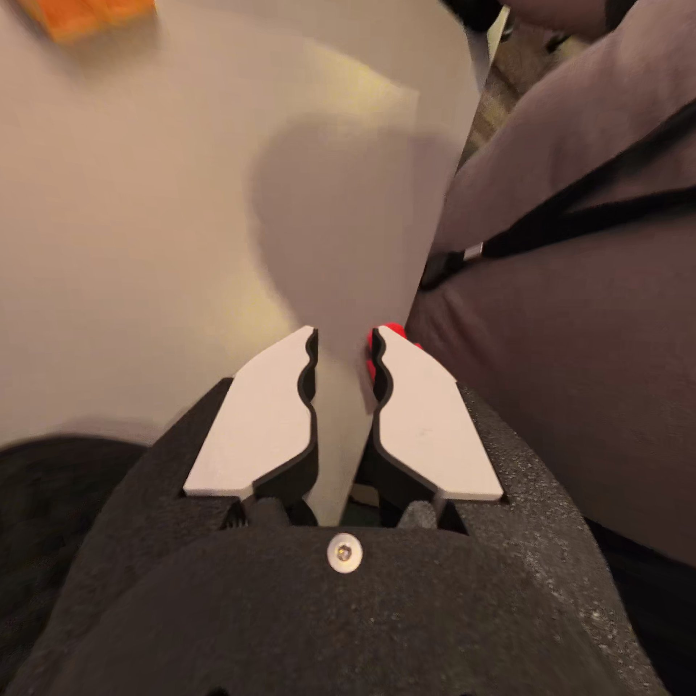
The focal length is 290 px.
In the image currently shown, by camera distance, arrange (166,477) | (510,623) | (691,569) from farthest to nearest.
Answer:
(691,569) > (166,477) > (510,623)

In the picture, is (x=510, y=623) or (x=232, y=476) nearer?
(x=510, y=623)

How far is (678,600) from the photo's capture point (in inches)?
7.84

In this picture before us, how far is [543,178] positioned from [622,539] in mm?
264

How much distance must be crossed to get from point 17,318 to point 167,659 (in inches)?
7.00

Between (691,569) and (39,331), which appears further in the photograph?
(691,569)

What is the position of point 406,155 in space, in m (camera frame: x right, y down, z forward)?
(0.052, -0.169, 0.257)

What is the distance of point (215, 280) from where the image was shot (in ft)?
0.593

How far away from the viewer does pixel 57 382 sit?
0.145 meters

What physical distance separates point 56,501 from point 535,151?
32.6 centimetres

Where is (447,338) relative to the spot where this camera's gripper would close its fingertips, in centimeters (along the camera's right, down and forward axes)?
(7.8, 0.1, 8.2)

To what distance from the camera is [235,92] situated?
0.640 ft

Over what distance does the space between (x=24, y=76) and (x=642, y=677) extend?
0.971 ft

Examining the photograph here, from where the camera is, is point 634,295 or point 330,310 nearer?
point 634,295

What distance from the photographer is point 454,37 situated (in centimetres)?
29.6

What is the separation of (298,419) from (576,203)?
0.199 m

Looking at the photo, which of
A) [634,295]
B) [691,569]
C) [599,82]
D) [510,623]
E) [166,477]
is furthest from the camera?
[691,569]

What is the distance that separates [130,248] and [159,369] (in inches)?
2.72

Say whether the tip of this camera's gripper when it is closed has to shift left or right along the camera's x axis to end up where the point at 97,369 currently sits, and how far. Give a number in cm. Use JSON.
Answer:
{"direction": "left", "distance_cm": 13.0}

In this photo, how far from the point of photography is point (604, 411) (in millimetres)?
149

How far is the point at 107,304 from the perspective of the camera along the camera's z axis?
0.156 metres

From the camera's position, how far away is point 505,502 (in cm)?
6.2

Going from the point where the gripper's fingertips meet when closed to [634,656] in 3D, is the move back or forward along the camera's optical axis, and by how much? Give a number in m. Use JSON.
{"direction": "back", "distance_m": 0.102}

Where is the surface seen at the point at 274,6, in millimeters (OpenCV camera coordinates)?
(-54, -248, 212)

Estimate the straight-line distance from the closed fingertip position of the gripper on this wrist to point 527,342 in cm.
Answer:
11.7

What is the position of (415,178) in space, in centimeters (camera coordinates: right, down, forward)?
(6.0, -15.1, 26.0)

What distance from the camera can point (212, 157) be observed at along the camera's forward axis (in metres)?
0.186
